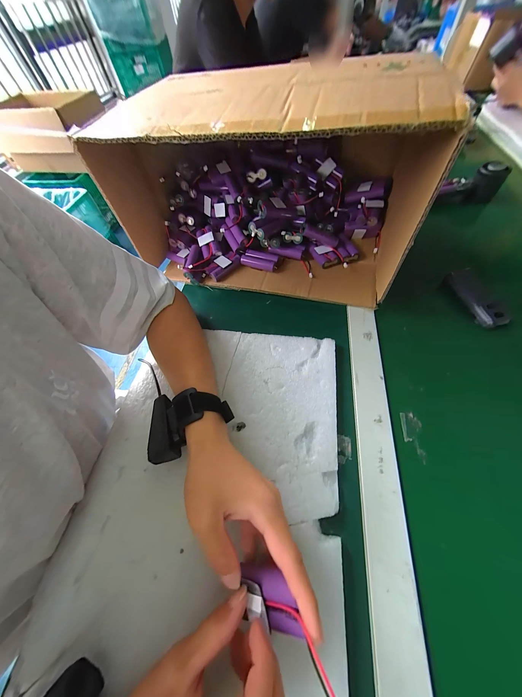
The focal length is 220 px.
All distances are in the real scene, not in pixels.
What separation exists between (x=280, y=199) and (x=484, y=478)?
70.5 centimetres

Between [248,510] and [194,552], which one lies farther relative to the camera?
[194,552]

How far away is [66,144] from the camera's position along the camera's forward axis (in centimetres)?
132.7

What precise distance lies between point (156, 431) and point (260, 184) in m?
0.435

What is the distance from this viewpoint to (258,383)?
29.9 centimetres

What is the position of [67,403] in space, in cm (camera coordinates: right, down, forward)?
(-19.2, 5.5, 22.0)

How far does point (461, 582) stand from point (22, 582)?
2.204 ft

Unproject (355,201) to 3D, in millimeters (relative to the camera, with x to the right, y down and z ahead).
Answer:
(177, -275, 413)

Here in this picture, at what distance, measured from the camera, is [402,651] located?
17.9cm

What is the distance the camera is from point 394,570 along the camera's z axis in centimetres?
20.3

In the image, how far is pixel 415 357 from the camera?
20.40 inches

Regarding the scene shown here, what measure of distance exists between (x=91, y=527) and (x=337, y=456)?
0.885 ft

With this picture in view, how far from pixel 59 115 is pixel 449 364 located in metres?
2.280

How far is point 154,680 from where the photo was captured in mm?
142

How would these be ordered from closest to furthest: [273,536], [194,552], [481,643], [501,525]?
[273,536] < [194,552] < [481,643] < [501,525]

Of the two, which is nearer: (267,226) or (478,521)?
(267,226)

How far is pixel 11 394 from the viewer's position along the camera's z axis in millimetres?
155

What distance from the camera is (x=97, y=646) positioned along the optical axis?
7.25 inches

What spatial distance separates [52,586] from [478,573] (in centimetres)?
67.3

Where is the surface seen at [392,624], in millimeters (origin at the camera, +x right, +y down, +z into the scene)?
(111, 233, 186)

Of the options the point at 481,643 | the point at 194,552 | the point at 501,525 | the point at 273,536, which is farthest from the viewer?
the point at 501,525

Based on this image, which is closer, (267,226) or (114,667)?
(114,667)

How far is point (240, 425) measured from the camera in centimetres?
27.8
